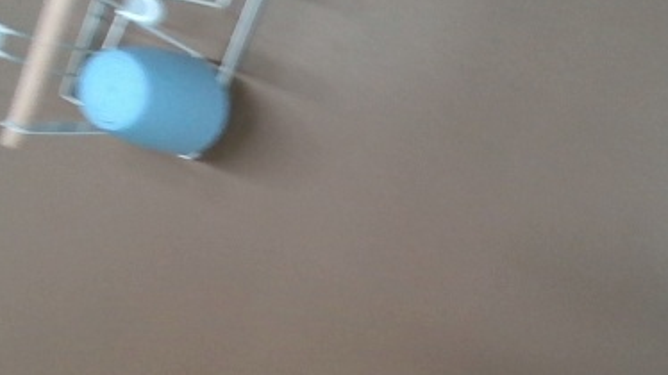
The span of the light-blue cup seen at (159, 99) from edge to edge is 2.6 in.
The photo places the light-blue cup seen at (159, 99) at a depth of 18.2 in.
